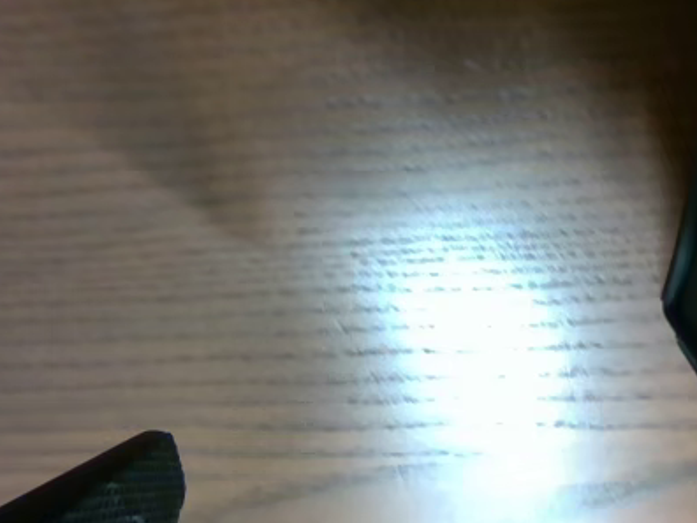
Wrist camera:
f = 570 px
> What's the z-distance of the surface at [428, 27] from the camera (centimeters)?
11 cm
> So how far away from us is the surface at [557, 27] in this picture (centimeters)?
10 cm
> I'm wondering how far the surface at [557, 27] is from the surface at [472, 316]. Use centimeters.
7 cm
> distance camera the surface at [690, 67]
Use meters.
0.10 m
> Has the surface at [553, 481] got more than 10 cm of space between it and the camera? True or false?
true
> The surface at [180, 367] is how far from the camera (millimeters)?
153 mm
